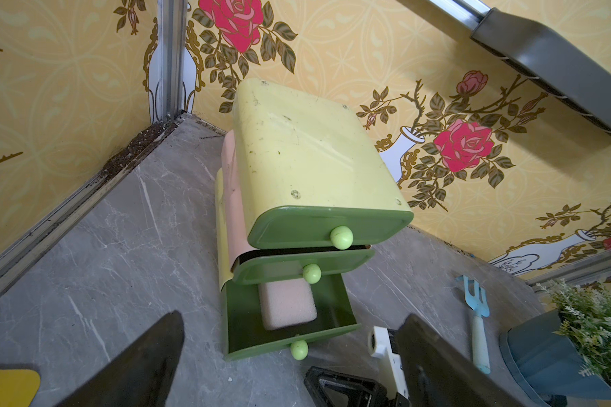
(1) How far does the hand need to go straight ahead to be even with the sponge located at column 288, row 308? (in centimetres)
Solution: 14.9 cm.
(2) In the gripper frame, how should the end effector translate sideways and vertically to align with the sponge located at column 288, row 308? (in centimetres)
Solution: 0.3 cm to the right, then 17.8 cm down.
